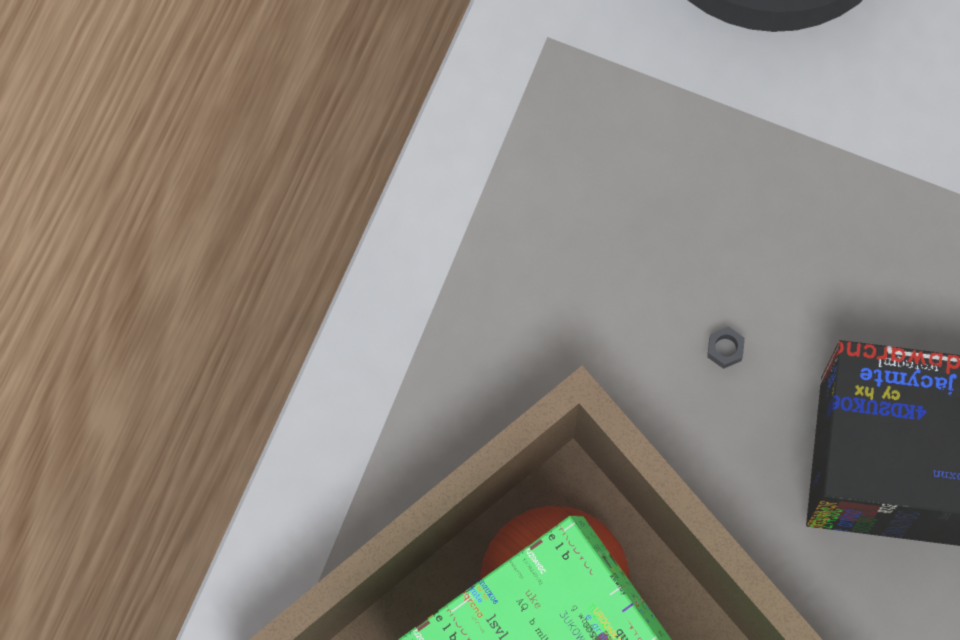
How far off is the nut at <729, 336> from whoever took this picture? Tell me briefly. The camera is 1.40 meters from the nut at <729, 336>.
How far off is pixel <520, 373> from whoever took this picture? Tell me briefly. The camera is 1.40 meters from pixel <520, 373>.
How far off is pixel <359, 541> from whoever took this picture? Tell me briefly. The camera is 1.38 meters from pixel <359, 541>.
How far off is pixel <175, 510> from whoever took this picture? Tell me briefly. The camera is 2.16 meters from pixel <175, 510>.
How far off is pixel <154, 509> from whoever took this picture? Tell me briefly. The camera is 2.16 meters from pixel <154, 509>.
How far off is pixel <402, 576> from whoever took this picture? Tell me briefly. The camera is 1.37 meters from pixel <402, 576>.
